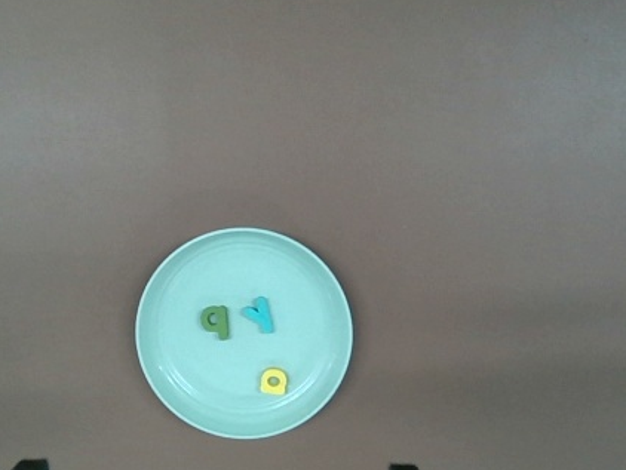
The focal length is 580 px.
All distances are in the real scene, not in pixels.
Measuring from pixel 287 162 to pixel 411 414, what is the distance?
0.270 m

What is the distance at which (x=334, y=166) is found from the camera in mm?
535

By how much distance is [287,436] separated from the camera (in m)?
0.554

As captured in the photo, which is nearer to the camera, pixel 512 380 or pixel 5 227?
pixel 5 227

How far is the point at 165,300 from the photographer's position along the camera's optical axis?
1.729ft

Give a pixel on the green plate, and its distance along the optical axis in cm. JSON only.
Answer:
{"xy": [177, 386], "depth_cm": 53.5}

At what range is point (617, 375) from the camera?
0.566m

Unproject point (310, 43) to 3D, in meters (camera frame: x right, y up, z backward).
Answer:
(-0.003, 0.171, -0.524)

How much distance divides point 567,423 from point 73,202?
1.703 ft

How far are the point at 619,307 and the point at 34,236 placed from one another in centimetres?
55.6

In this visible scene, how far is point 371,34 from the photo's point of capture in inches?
20.74

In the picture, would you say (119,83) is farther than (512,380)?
No

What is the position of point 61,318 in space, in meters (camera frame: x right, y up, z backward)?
(-0.244, -0.080, -0.533)

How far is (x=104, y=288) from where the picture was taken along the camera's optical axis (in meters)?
0.532

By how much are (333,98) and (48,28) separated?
26.6 centimetres

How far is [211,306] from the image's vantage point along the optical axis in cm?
53.3

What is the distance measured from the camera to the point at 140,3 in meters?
0.513
